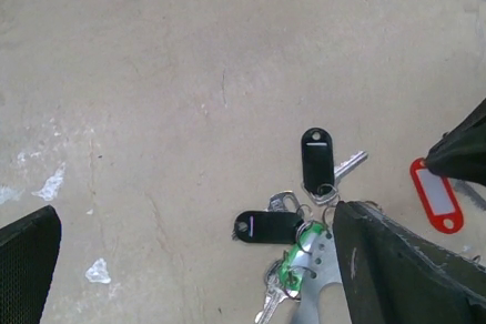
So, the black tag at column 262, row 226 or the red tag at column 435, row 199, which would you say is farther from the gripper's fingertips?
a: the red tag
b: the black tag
a: the red tag
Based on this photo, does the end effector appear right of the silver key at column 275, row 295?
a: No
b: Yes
a: No
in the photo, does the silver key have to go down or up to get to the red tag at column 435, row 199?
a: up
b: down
a: up
